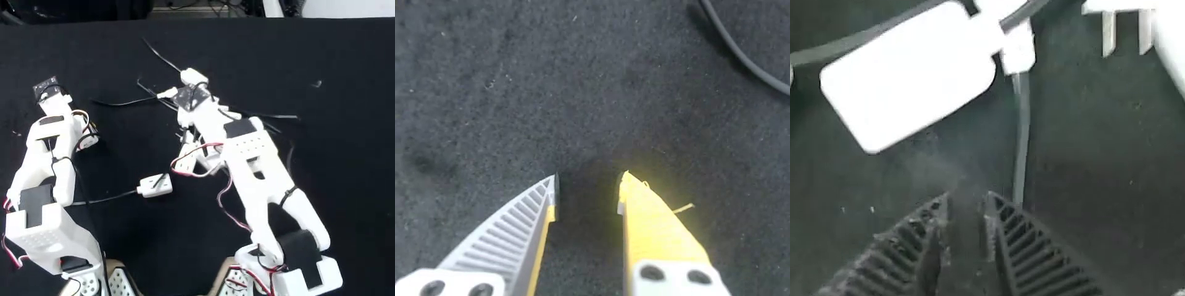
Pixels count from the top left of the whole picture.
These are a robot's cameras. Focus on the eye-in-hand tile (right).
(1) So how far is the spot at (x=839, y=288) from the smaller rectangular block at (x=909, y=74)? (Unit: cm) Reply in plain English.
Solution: The distance is about 6.6 centimeters.
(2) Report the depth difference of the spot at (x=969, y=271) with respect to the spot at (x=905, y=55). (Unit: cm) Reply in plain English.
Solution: It's 4.4 centimeters deeper.
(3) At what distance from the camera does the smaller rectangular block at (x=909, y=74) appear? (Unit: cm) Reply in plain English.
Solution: The smaller rectangular block at (x=909, y=74) sits about 13.3 centimeters away.
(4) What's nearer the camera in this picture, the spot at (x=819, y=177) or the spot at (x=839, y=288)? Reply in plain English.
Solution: Should be the spot at (x=839, y=288).
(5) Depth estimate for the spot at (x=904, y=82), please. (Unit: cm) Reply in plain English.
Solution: Its depth is about 13.3 centimeters.
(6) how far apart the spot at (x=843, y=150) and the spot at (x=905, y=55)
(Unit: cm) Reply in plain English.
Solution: The distance is about 4.9 centimeters.
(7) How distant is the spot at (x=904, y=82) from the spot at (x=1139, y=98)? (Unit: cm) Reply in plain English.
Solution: Approximately 8.6 centimeters.
